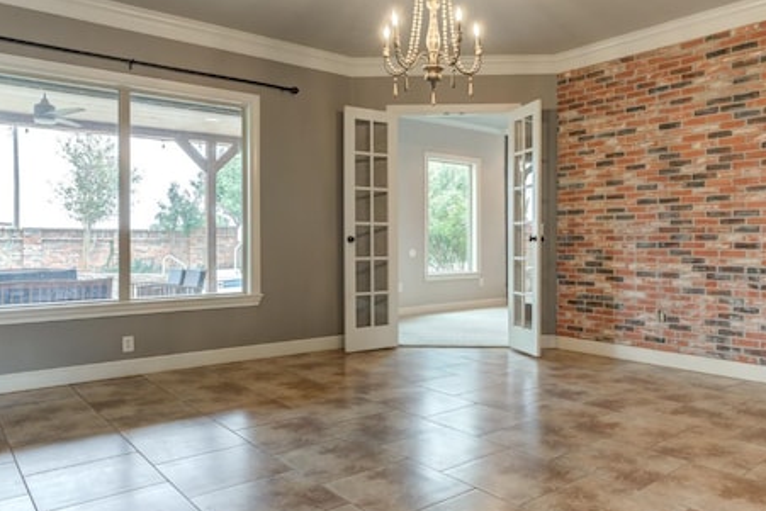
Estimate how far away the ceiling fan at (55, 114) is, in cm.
427.9
